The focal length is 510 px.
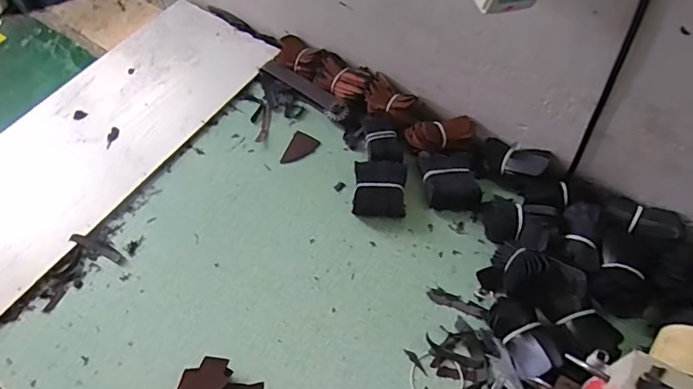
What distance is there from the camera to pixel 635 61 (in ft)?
1.430

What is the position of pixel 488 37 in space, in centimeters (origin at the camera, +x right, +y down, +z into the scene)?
(14.1, -15.7, 50.5)

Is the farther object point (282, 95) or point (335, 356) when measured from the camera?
point (282, 95)

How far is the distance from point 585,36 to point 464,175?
19.8 centimetres

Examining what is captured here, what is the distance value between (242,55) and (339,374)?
46.9cm

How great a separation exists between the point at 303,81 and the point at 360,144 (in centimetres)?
12.8

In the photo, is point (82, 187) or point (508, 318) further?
point (82, 187)

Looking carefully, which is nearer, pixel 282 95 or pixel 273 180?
pixel 273 180

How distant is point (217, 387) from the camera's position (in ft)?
1.595

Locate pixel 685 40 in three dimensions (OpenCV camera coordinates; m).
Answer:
(0.267, -0.121, 0.399)

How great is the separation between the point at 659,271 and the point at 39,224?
0.686 m

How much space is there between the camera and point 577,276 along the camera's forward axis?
47.4 centimetres

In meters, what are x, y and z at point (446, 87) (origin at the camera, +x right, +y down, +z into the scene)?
(0.119, -0.128, 0.603)

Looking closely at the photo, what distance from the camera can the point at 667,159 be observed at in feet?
1.626

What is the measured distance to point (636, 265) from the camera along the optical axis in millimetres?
509

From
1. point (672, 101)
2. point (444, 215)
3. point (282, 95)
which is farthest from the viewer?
point (282, 95)

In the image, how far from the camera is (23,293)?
0.562m

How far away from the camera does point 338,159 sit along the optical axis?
0.644m

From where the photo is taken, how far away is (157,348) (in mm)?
524

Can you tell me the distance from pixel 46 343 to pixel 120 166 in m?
0.223

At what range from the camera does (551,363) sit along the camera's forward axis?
0.453 metres

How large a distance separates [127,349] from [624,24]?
1.825 feet

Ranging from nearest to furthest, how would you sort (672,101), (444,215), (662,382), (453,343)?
(662,382) → (672,101) → (453,343) → (444,215)
